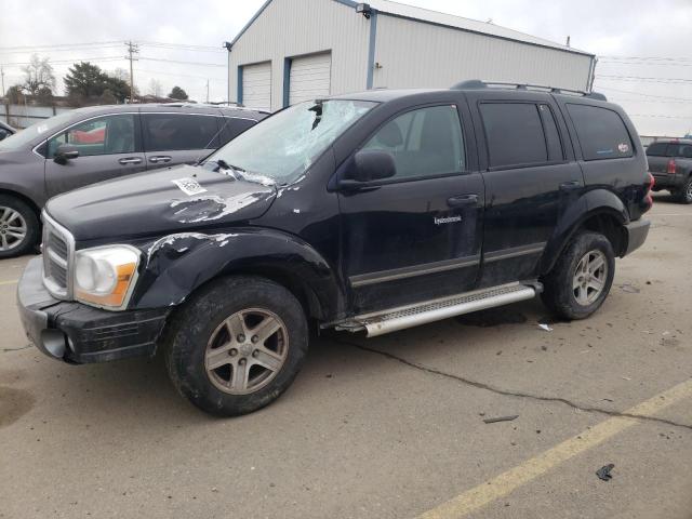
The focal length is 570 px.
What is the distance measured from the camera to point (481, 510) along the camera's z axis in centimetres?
247

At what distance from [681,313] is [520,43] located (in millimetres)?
18692

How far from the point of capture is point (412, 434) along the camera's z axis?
121 inches

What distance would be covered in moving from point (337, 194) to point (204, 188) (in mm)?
776

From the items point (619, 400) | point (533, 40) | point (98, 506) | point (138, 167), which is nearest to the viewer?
point (98, 506)

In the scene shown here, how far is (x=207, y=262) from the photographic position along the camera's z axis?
2.88 m

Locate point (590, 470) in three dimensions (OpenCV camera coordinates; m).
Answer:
(1.20, 1.03, 2.77)

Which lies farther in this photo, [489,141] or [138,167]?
[138,167]

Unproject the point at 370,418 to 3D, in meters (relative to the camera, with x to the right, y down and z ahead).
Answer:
(0.14, 0.91, 3.22)

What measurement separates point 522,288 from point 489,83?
65.4 inches

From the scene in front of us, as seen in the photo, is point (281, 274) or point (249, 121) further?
point (249, 121)

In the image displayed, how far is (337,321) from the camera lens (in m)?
3.51

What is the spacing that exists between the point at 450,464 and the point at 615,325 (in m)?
2.75

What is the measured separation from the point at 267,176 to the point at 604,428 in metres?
2.43

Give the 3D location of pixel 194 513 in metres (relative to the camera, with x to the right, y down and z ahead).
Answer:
(-0.65, 1.08, 2.42)

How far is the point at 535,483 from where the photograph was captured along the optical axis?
266 cm

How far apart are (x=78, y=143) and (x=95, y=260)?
187 inches

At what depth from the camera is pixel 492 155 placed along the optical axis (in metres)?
4.05

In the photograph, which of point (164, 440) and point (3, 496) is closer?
point (3, 496)

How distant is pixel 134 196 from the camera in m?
3.15

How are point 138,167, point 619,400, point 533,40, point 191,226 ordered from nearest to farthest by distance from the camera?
1. point 191,226
2. point 619,400
3. point 138,167
4. point 533,40

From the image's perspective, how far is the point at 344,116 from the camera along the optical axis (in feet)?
12.2

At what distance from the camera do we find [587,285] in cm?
488
